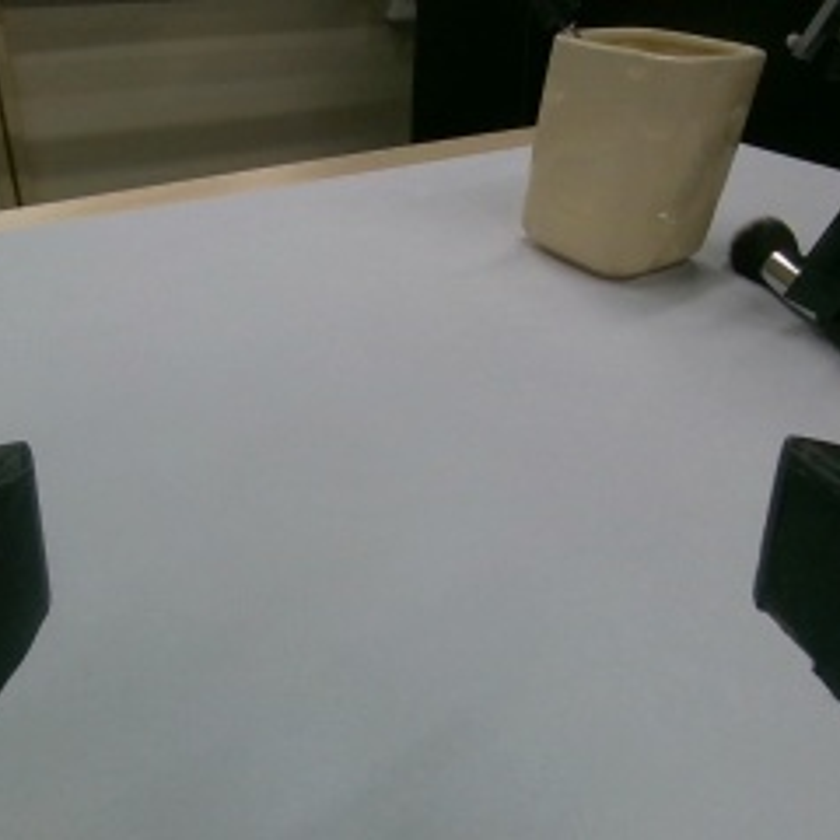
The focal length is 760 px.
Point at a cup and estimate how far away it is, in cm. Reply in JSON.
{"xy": [649, 96], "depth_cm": 34.2}
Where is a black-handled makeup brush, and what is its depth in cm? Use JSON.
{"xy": [764, 246], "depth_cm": 39.3}
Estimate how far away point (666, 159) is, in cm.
35.5
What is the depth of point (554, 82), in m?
0.375
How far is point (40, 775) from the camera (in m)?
0.166
